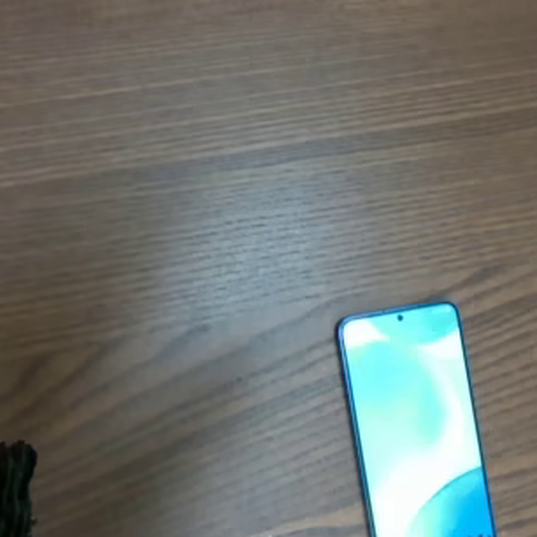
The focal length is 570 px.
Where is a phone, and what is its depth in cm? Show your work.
Location: (429, 499)
Edges: (359, 455), (478, 434)
Size in pixels = sqrt((478 - 359)^2 + (455 - 434)^2) = 121 px
Physical size ≈ 7.2 cm
Depth = focal length * physical size / size in pixels = 570 * 7.2 / 121 = 33.9 cm
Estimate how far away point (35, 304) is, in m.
0.290
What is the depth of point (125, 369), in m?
0.298
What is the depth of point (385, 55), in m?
0.341
